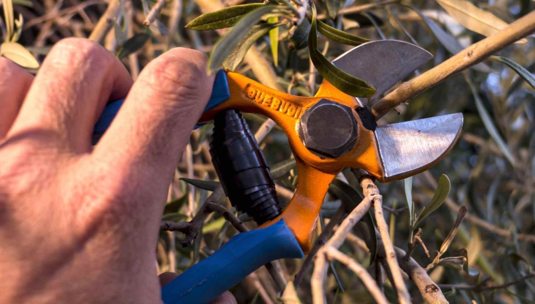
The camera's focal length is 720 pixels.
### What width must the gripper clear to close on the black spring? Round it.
0.02 m

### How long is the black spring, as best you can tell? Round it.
0.05 m

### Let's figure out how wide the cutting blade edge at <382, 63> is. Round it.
0.02 m

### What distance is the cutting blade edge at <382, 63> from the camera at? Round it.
0.28 m

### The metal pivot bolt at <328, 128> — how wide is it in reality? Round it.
0.02 m

